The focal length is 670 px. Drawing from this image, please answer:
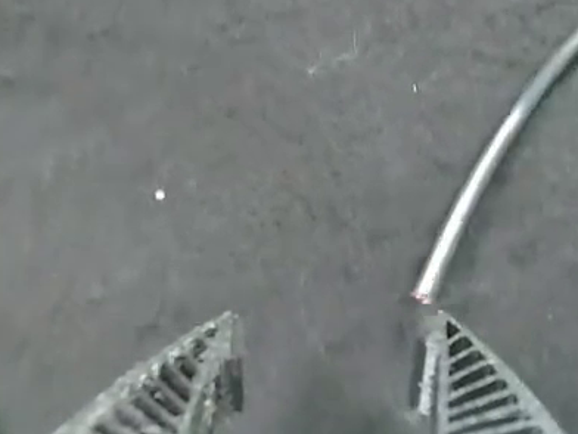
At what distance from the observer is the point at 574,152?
0.506 ft

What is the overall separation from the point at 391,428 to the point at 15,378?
3.36 inches

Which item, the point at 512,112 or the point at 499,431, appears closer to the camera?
the point at 499,431

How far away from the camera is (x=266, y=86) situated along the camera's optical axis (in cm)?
16.3

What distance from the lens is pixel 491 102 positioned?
0.16m

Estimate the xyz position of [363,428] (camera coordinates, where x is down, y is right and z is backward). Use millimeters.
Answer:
(46, 16, -144)

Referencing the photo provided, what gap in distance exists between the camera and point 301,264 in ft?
0.50

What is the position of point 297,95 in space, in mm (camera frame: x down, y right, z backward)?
(-29, 2, -162)

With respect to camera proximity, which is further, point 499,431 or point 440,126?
point 440,126

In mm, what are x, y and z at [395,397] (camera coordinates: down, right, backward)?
(40, 23, -145)

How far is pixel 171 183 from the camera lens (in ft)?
0.52

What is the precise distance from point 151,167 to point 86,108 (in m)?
0.02

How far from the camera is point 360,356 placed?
14.7cm

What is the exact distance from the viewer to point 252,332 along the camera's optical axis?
0.15m

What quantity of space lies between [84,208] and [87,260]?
0.041 ft

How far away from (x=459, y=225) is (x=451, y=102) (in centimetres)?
2.9

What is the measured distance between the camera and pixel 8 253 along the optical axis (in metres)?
0.16

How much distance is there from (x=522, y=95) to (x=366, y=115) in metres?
0.04

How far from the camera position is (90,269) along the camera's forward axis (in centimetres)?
15.6

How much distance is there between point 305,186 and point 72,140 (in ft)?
0.19

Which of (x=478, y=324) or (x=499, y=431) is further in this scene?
(x=478, y=324)
